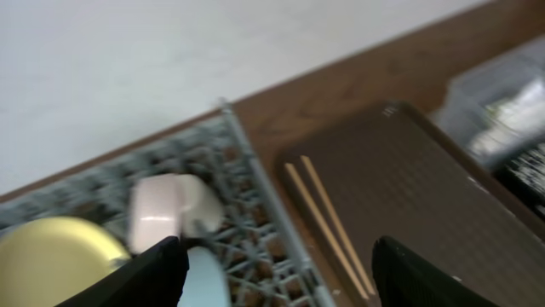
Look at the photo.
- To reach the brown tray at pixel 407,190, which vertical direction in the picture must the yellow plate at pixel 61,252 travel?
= up
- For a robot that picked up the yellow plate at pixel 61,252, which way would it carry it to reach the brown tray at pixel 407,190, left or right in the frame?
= right
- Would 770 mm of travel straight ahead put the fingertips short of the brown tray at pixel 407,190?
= no
